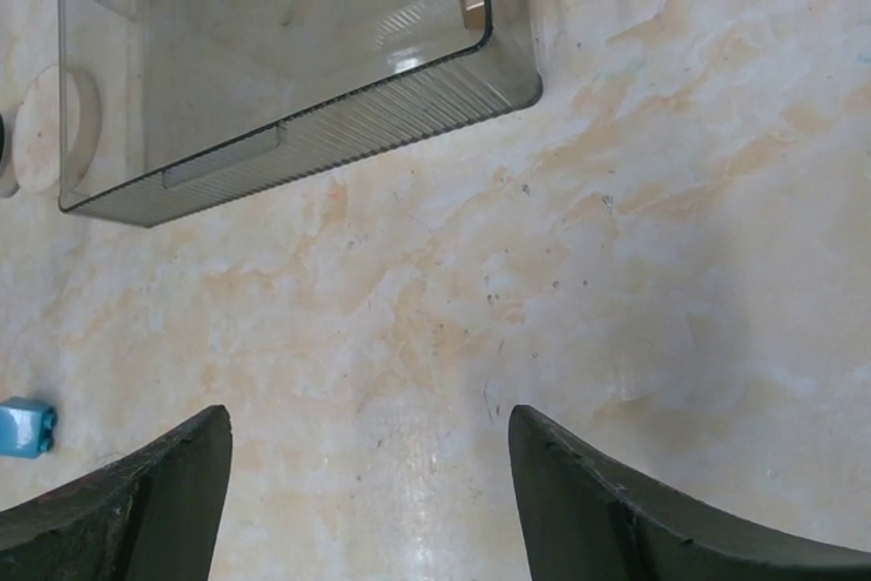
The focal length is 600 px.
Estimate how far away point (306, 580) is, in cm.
26.1
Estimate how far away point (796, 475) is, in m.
0.17
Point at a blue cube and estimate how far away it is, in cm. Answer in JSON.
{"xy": [22, 426], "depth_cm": 36.9}
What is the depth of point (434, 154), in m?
0.24
